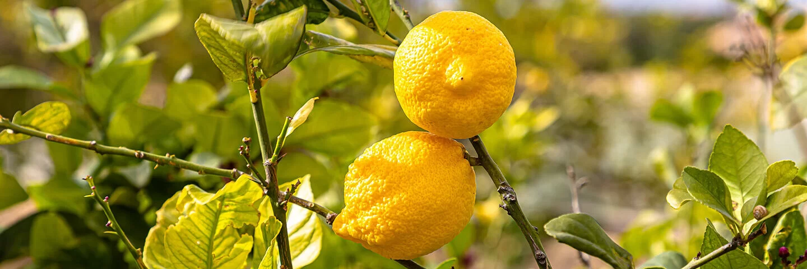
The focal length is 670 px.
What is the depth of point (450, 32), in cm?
44.9
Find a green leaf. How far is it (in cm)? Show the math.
Location: (260, 38)
Opposite edges: (199, 37), (301, 38)
Size in pixels = sqrt((301 - 199)**2 + (38 - 37)**2) = 102 px
True size ~ 5.9 cm
Depth = focal length * true size / size in pixels = 670 * 5.9 / 102 = 38.8 cm
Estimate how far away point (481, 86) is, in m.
0.43
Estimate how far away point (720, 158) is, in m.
0.50
